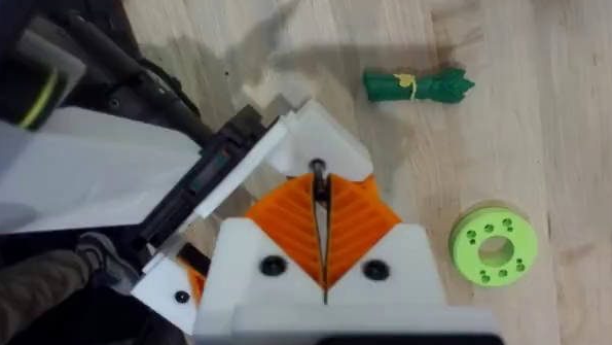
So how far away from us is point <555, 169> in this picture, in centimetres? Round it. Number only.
39
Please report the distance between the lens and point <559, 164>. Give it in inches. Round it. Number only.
15
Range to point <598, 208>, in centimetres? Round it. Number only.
40
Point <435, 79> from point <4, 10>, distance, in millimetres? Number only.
332
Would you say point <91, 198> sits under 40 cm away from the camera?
yep
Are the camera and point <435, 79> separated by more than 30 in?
nope
